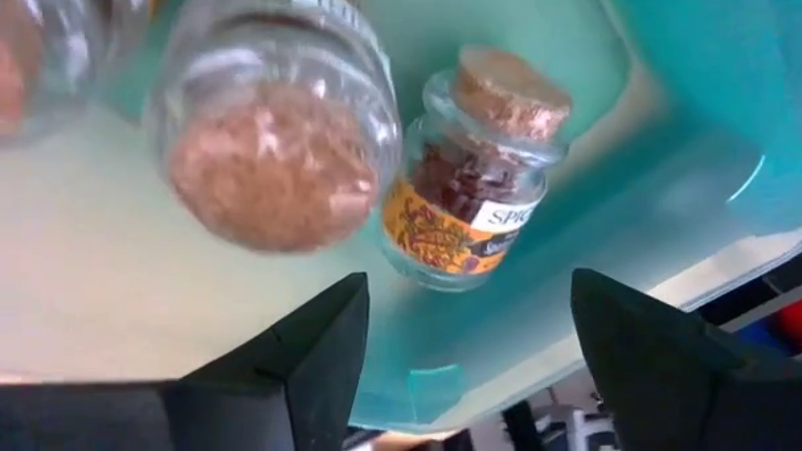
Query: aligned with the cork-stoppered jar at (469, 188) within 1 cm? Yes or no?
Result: No
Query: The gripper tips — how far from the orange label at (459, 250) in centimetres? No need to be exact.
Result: 1 cm
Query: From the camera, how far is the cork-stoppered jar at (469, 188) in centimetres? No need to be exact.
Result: 10 cm
